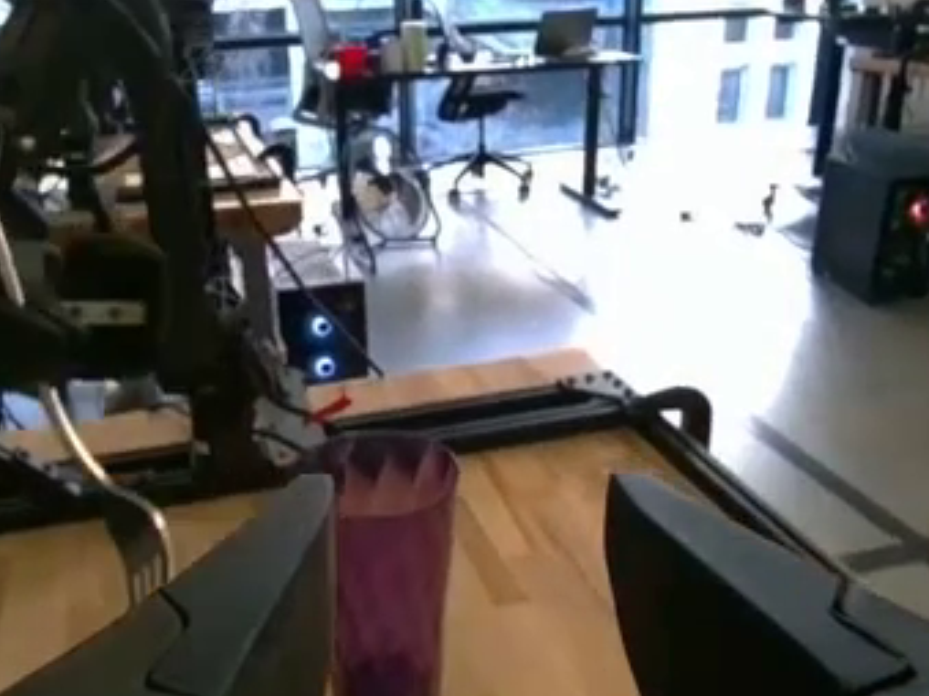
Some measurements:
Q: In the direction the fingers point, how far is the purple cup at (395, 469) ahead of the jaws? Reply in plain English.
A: Moving straight along its axis, the tool tip reaches the level of the purple cup at (395, 469) after 0.350 meters.
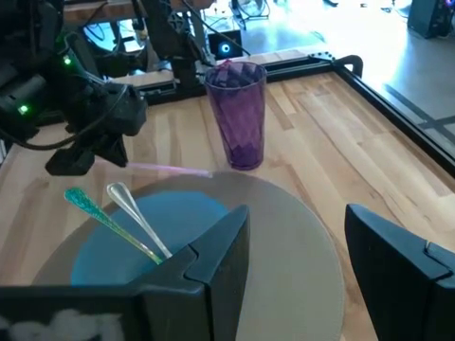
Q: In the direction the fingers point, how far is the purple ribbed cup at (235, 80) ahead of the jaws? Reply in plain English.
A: Moving straight along its axis, the tool tip reaches the level of the purple ribbed cup at (235, 80) after 0.391 meters.
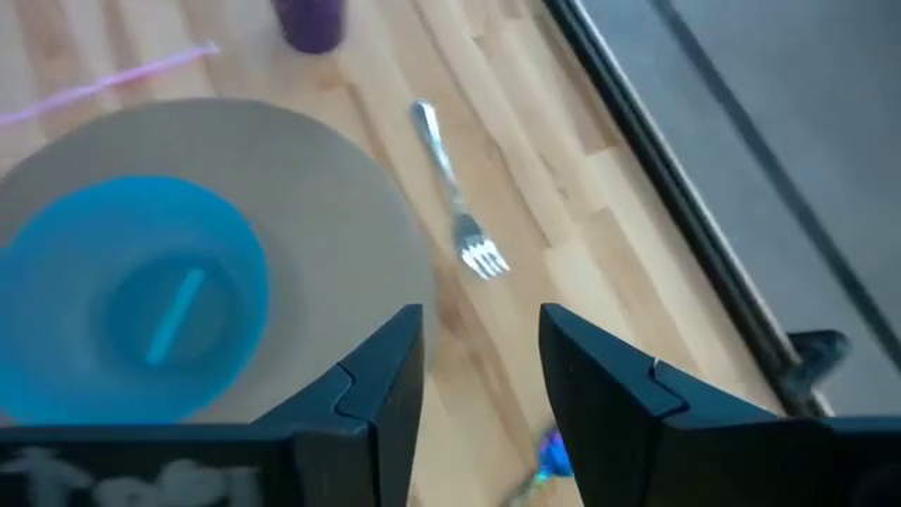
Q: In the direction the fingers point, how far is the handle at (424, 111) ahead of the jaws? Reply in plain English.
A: Moving straight along its axis, the tool tip reaches the level of the handle at (424, 111) after 0.360 meters.
